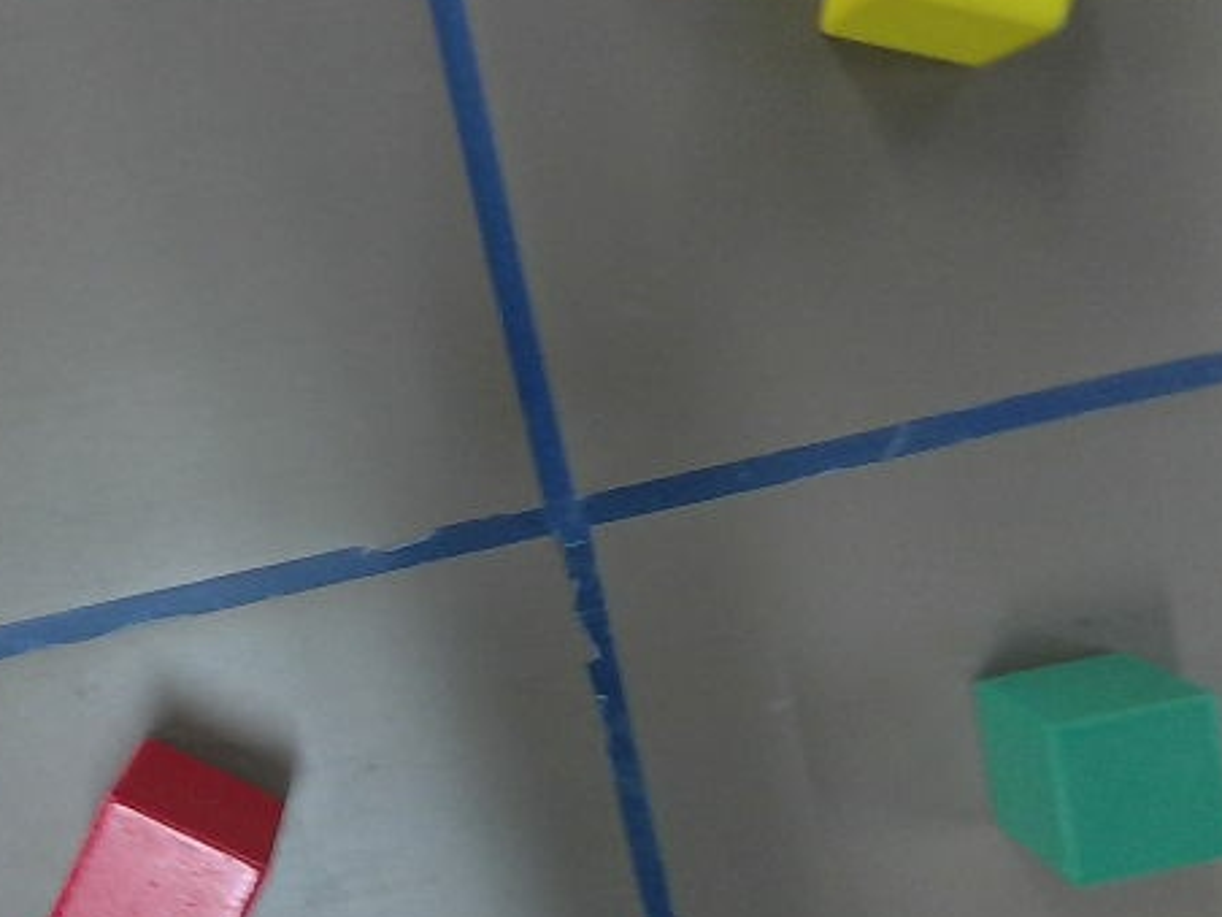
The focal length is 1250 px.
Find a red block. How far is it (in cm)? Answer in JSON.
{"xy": [168, 875], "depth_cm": 35.8}
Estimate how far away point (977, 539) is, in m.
0.394
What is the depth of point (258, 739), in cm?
39.5
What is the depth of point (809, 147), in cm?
37.2
